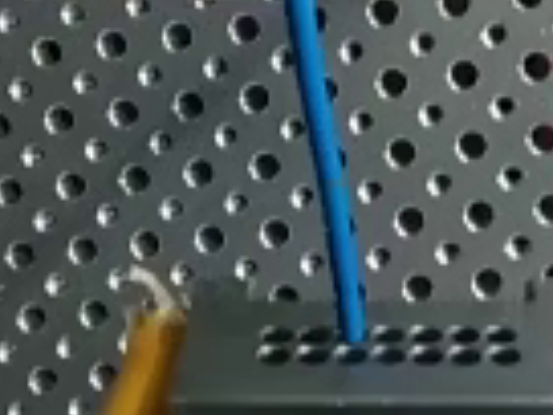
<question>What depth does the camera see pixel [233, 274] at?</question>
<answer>0.363 m</answer>
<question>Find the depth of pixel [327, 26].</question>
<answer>0.340 m</answer>
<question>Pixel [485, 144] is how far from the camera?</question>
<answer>0.337 m</answer>
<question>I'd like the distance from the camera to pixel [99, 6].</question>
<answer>0.354 m</answer>
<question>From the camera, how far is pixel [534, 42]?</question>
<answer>0.326 m</answer>
